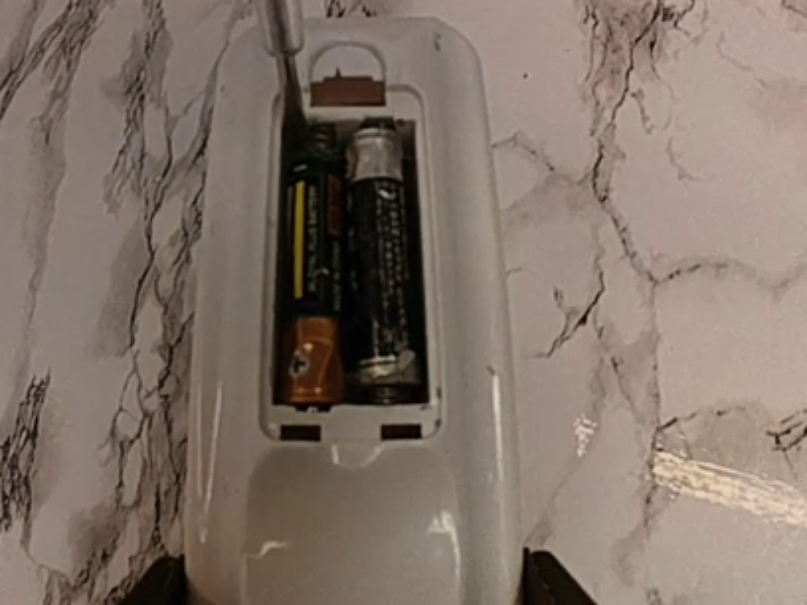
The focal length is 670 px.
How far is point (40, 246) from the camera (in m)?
0.277
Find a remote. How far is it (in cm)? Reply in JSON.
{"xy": [355, 528], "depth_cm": 8.2}
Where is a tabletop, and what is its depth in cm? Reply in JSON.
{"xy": [730, 151], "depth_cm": 17.7}
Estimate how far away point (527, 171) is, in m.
0.201
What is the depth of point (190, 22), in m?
0.283
